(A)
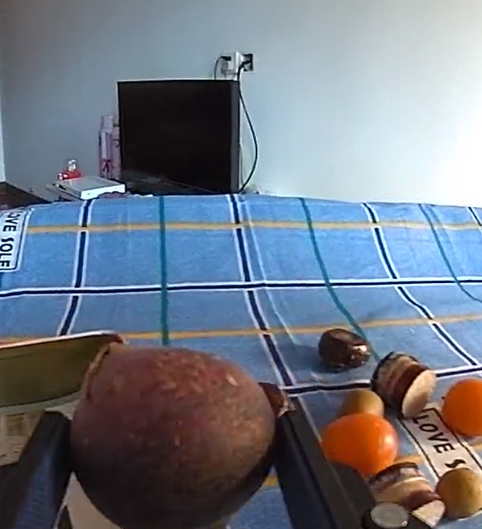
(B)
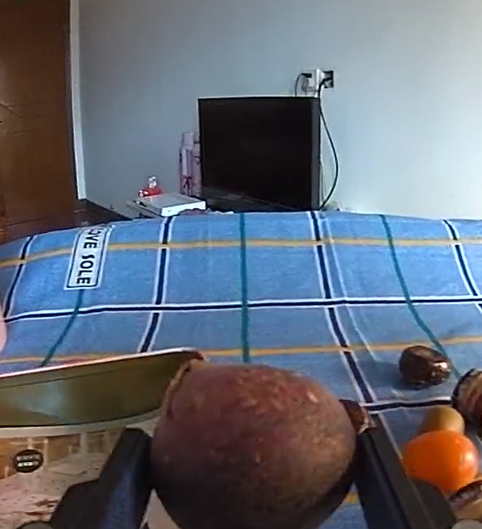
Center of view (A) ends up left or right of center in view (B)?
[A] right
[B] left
A
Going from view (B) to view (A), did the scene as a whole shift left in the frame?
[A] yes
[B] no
A
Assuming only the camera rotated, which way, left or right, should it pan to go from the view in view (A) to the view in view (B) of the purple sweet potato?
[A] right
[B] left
B
